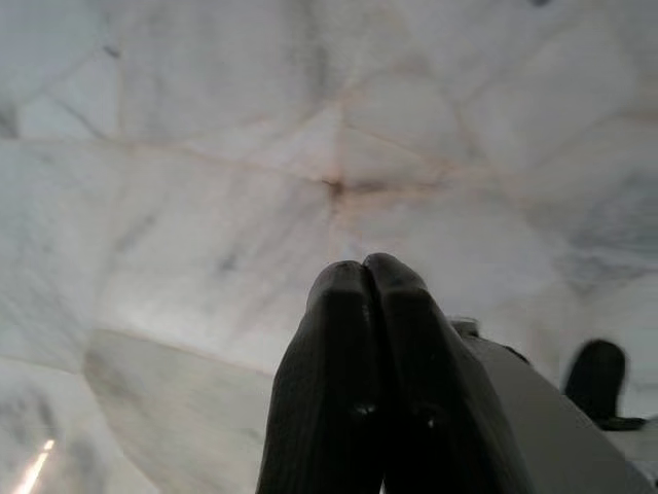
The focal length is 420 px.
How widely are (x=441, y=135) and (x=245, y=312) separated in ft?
1.384

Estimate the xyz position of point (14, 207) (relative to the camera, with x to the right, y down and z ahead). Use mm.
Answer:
(-621, -78, 807)

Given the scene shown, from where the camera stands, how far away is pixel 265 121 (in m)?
0.690

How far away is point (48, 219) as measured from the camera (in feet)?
2.582

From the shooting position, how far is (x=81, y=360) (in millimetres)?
718

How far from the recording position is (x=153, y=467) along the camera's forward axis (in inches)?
27.34

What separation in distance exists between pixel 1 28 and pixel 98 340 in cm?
66.8

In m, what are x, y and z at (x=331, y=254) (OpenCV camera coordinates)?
(-0.002, 0.012, 0.666)

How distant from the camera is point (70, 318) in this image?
729 millimetres

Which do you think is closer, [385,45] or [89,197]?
[385,45]

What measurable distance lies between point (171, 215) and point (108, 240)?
5.26 inches

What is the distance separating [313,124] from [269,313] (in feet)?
1.032

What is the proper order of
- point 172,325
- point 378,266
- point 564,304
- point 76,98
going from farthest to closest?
point 76,98 > point 172,325 > point 564,304 > point 378,266

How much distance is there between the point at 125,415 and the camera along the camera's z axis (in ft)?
2.307

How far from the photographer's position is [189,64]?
765mm

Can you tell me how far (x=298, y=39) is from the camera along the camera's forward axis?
0.696 m

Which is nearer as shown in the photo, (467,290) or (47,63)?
(467,290)

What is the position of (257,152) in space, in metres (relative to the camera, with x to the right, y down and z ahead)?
(-0.124, -0.156, 0.688)

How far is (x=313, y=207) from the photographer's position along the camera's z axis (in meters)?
0.671

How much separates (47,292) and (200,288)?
301 millimetres

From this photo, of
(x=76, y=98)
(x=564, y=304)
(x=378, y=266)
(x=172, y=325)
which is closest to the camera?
(x=378, y=266)

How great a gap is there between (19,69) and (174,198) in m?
0.469

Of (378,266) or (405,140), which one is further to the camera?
(405,140)
